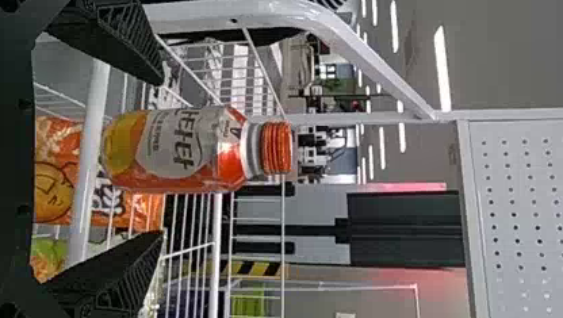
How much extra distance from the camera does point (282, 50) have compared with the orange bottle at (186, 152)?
It's 245.0 inches farther away.
